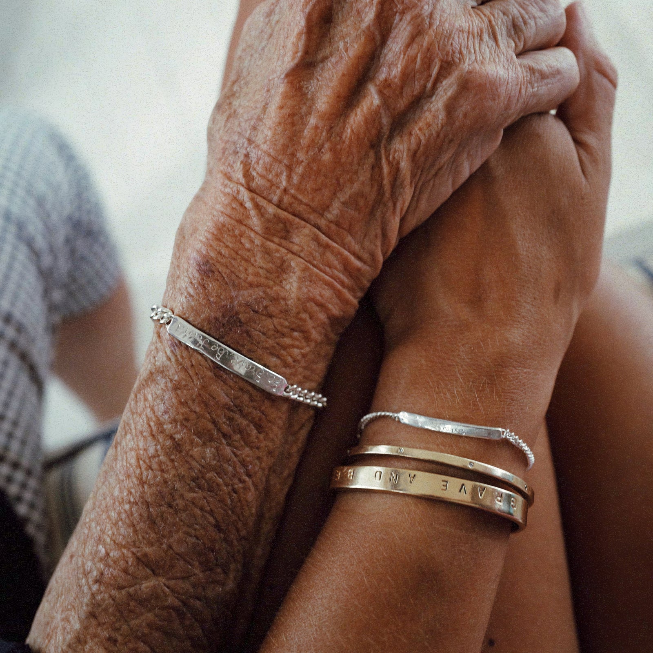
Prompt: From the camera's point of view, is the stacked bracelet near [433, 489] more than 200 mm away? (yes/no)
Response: yes

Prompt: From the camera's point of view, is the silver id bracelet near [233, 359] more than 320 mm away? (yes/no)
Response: no

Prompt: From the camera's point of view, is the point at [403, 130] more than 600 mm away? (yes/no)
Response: no

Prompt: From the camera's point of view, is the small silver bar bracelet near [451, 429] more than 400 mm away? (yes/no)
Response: no

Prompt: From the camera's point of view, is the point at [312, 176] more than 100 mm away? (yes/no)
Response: yes

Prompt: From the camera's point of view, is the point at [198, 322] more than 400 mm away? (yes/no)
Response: no

